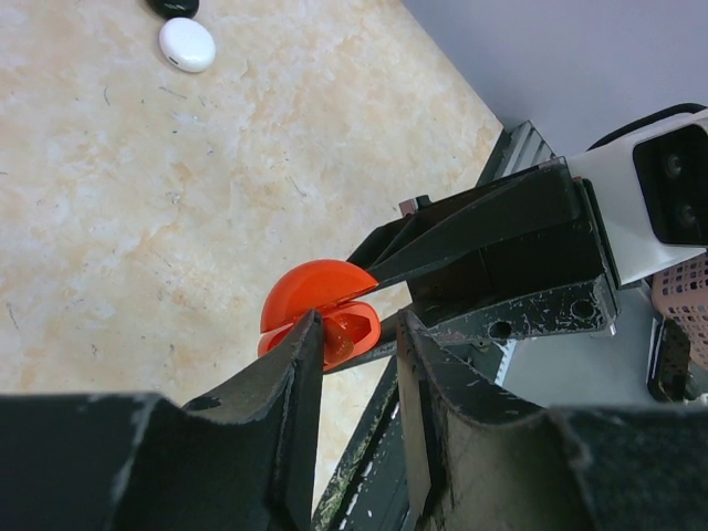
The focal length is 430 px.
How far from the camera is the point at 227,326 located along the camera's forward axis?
37.4cm

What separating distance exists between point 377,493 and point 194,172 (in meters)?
0.350

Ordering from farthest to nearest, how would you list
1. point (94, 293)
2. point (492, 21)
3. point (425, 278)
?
point (492, 21) → point (94, 293) → point (425, 278)

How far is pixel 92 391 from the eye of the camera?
31.0 cm

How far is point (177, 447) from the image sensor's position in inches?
1.50

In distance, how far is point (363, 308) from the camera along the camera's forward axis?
0.561 ft

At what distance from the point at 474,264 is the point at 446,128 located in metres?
0.441

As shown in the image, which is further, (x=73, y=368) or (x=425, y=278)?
(x=73, y=368)

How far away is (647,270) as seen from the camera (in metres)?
0.176

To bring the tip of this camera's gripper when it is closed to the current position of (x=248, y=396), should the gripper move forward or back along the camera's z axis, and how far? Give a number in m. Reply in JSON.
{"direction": "back", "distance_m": 0.070}

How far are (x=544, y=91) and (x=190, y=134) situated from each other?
0.539 metres

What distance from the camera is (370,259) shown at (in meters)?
0.216

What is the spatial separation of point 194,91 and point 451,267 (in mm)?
322

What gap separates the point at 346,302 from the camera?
0.170 metres

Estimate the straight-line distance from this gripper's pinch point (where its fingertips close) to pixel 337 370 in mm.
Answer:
41

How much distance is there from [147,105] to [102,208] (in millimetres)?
104

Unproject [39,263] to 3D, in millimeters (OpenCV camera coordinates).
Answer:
(-231, -2, 309)

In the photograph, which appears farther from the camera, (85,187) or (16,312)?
(85,187)

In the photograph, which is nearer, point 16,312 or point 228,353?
point 16,312

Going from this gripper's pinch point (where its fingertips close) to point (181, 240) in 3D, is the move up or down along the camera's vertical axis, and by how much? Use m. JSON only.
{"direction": "up", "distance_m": 0.041}

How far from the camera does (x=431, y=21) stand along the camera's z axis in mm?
646

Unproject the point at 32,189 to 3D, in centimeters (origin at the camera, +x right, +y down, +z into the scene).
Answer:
(-24.2, -5.7, 31.6)

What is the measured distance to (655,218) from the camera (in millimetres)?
164

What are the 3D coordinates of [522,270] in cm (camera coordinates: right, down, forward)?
(7.2, 0.2, 19.1)

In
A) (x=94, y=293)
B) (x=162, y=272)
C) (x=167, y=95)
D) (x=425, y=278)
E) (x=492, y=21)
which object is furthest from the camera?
(x=492, y=21)

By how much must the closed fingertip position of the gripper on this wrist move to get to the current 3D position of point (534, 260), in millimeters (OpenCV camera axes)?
(75, -22, 37)

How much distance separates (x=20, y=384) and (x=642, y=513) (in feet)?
1.195
